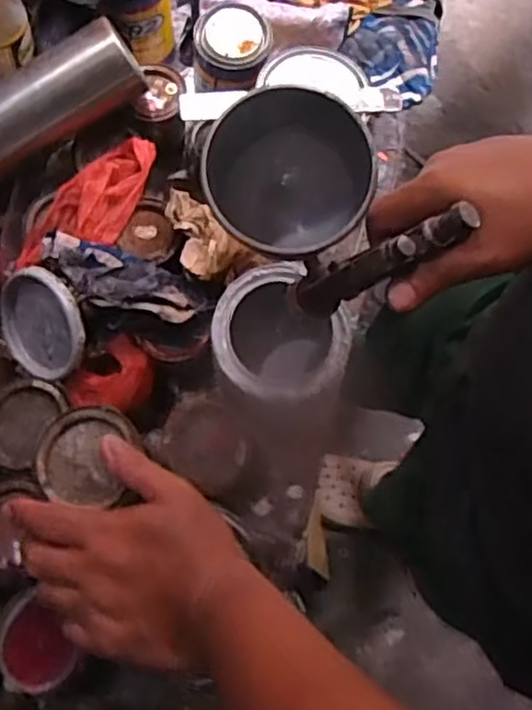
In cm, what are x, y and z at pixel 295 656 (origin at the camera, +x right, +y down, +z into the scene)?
(1.2, 13.3, 36.8)

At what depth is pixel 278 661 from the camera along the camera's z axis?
1.182 feet

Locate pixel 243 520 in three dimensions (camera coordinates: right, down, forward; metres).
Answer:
(-0.022, 0.132, 0.648)

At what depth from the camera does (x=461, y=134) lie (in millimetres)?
1577

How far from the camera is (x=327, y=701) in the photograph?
0.330 m

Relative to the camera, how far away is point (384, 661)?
134.5 centimetres

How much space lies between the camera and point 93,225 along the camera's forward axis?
0.577m

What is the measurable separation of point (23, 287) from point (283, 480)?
28.4cm

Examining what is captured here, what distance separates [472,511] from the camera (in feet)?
1.539

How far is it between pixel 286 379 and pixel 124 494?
0.192m

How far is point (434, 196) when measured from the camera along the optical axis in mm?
384

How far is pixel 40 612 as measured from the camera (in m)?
0.517

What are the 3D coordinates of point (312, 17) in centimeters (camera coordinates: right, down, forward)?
(5.0, -35.9, 66.8)

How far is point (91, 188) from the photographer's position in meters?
0.580
